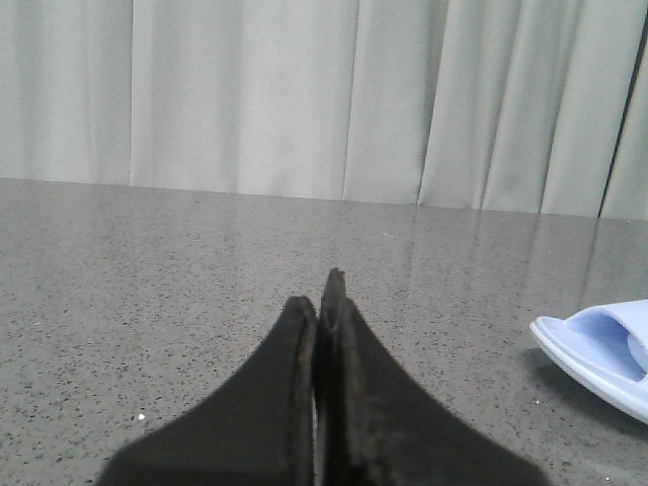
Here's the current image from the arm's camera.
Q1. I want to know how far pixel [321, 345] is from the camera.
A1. about 115 mm

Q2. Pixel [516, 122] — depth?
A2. about 748 mm

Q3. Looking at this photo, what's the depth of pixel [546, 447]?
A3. about 262 mm

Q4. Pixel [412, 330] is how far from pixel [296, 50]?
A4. about 471 mm

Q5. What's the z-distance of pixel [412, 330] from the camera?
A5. about 376 mm

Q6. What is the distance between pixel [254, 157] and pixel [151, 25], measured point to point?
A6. about 225 mm

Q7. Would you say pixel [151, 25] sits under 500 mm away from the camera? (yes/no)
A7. no

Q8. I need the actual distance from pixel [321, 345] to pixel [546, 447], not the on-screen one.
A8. about 208 mm

